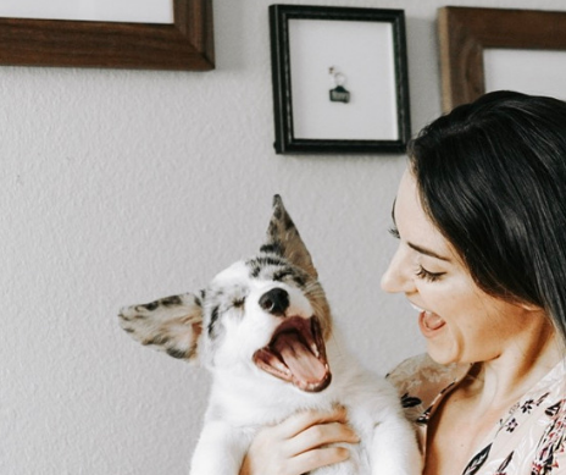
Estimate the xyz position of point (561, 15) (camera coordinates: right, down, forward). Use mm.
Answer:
(455, -362, 2088)

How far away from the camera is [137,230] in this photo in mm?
1845

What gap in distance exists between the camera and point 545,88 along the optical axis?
209 centimetres

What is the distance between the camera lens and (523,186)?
1.36 m

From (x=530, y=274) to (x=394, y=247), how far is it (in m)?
0.62

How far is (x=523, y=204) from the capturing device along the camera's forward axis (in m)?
1.35

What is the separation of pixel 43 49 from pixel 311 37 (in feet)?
1.33

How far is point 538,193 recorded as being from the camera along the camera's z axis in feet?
4.42

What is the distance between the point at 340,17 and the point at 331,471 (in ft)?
2.54

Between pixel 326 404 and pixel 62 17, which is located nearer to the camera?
pixel 326 404

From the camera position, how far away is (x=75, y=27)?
179 cm

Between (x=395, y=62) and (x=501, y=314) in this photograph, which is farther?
(x=395, y=62)

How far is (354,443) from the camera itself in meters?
1.47

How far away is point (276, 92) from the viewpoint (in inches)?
75.2

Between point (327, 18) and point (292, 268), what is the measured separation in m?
0.56

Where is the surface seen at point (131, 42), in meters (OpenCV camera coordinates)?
(-0.21, -0.27, 1.82)

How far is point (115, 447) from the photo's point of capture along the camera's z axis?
71.6 inches

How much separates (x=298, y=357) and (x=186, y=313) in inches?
5.6

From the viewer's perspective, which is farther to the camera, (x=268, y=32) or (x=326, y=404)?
(x=268, y=32)

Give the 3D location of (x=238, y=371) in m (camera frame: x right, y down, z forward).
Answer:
(-0.05, 0.15, 1.46)

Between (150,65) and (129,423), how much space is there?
1.65 ft
